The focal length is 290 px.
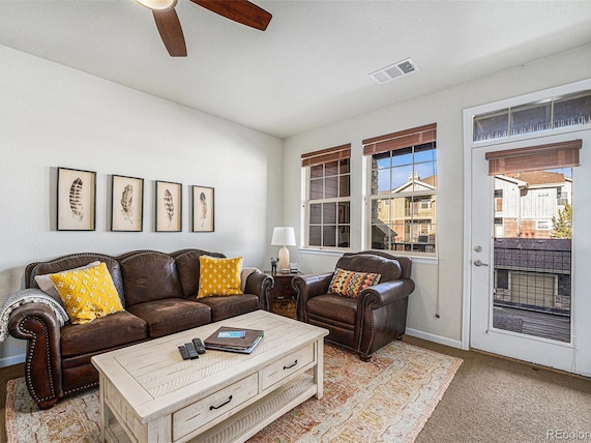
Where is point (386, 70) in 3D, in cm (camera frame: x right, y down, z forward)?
(86, -143, 285)

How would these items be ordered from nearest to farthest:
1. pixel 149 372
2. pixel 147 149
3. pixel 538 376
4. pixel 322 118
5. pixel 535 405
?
pixel 149 372 → pixel 535 405 → pixel 538 376 → pixel 147 149 → pixel 322 118

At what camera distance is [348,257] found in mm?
3660

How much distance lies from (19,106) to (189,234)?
2.01 meters

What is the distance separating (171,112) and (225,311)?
2432 millimetres

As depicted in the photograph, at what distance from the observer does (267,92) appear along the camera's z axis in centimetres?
329

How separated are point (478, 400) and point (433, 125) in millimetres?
2629

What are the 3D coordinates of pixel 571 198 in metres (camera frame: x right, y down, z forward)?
(2.33, -0.20, 2.60)

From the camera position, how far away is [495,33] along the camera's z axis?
234 centimetres

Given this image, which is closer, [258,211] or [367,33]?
[367,33]

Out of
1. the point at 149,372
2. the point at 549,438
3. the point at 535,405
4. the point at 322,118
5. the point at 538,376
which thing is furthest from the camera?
the point at 322,118

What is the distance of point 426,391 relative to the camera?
2.24 metres

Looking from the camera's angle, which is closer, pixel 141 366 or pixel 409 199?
pixel 141 366

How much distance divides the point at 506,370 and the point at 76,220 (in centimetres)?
416

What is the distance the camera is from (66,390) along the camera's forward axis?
196 centimetres

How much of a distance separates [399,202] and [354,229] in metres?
0.66

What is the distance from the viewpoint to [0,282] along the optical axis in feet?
7.88

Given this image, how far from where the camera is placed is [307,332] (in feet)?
6.77

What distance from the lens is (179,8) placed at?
2018 millimetres

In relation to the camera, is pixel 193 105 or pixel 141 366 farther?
pixel 193 105

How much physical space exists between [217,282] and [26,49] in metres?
2.73

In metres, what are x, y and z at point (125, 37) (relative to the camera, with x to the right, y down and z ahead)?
(-1.38, -1.49, 2.33)

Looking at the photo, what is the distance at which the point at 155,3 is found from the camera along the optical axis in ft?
5.15
